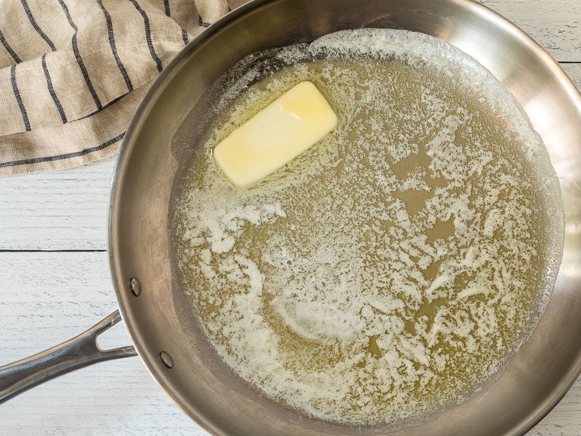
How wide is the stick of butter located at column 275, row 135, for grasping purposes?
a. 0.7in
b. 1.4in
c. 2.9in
b
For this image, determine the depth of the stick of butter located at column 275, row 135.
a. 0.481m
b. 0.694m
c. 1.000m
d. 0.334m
d
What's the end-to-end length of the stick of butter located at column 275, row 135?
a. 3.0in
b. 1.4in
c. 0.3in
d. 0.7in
a
